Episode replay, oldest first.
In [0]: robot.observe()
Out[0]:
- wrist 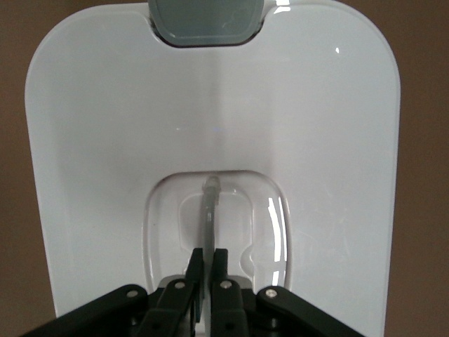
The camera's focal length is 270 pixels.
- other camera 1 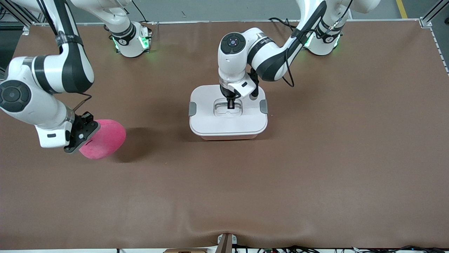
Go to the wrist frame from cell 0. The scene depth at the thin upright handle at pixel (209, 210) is 15.9 centimetres.
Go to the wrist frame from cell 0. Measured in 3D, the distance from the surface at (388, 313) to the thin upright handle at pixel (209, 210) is 34.4 centimetres.
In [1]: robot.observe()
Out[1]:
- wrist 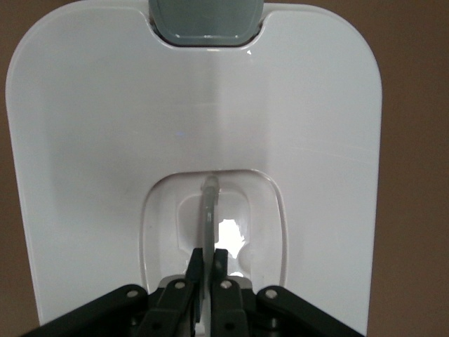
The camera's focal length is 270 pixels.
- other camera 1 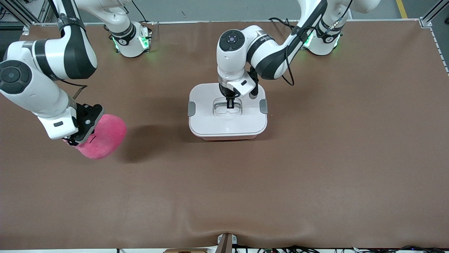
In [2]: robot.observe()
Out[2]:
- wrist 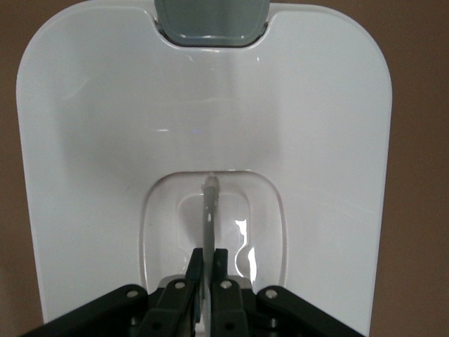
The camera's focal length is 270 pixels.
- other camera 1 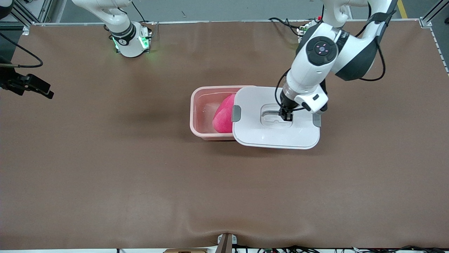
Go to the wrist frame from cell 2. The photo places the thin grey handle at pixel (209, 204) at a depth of 16.0 centimetres.
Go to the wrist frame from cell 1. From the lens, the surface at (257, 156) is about 17.6 centimetres away.
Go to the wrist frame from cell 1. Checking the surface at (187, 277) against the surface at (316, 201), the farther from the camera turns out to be the surface at (316, 201).
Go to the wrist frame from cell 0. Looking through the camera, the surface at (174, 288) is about 11.6 centimetres away.
